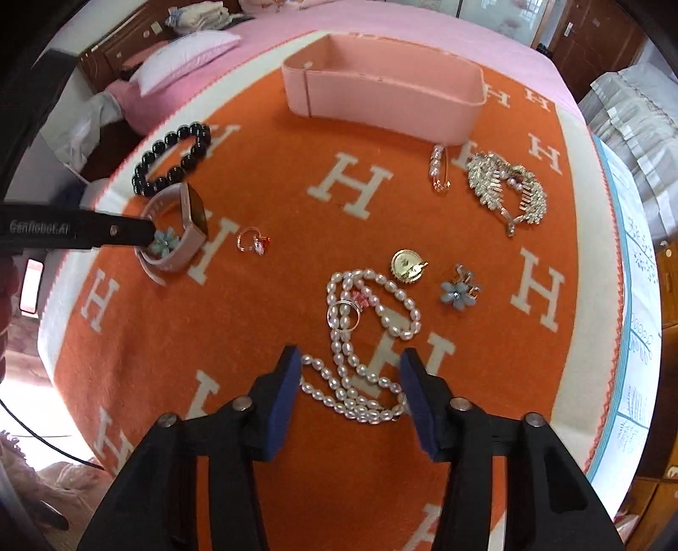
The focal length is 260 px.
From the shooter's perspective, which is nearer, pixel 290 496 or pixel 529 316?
pixel 290 496

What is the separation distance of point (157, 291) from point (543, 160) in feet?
1.265

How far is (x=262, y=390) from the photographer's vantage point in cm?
8.5

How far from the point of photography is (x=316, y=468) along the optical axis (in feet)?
0.397

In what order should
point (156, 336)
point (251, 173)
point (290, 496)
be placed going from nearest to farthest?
point (290, 496)
point (156, 336)
point (251, 173)

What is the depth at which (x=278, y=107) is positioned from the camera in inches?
8.47

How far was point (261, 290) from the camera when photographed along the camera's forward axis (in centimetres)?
15.3

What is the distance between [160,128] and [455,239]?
362 mm

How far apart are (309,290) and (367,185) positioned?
8.8cm

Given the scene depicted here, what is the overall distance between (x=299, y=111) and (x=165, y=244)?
170mm

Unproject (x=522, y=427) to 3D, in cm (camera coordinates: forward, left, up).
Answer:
(6.3, -5.7, -4.5)

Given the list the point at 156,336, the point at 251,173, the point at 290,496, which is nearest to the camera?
the point at 290,496

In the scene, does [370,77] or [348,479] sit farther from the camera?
[370,77]

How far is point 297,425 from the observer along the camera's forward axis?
0.424ft

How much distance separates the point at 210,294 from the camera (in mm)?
151

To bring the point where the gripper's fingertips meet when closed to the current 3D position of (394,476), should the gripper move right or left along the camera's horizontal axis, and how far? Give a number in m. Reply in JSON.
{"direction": "right", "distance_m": 0.024}

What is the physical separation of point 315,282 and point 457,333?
0.298 ft

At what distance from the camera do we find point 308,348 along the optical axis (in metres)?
0.143

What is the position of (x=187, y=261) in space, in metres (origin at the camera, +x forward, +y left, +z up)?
(0.155, 0.113, 0.020)

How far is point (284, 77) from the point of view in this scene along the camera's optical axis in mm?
171

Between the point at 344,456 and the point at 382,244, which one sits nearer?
the point at 344,456

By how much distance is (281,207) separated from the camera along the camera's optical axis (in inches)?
6.77

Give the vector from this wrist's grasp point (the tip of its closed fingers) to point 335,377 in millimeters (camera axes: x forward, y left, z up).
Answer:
(9, 9, -12)

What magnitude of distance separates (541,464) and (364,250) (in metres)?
0.145

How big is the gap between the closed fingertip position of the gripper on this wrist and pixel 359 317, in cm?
2.8

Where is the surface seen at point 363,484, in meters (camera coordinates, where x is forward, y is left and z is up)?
(0.118, -0.008, -0.110)

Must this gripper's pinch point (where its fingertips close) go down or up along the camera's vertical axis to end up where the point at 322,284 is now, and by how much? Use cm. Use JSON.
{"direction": "up", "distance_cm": 4.0}
